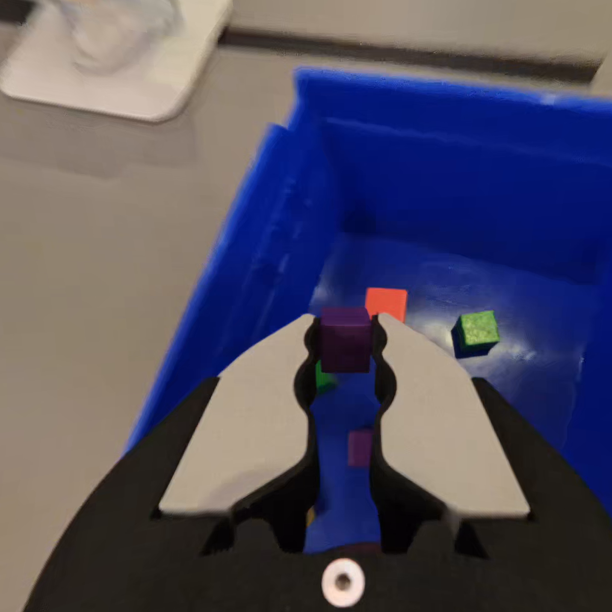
What's the distance from my viewpoint to the spot at (446,72), in m? Tell me briefly.
Close to 0.30 m.
At what distance from the camera does the spot at (250,297) appear, in m? Tell me briefly.
Somewhere near 0.19 m.
Now find how far the spot at (250,297) is from the spot at (477,130). (in m) Answer in a sentence.
That's roughly 0.15 m.
What's the z-distance of the spot at (178,393) from the camera, in m? Tell me briefly.
Estimated at 0.16 m.
Give me the difference in range between the spot at (358,51) and the spot at (280,234), the first being farther. (in m) Answer in a sentence.
The gap is 0.13 m.
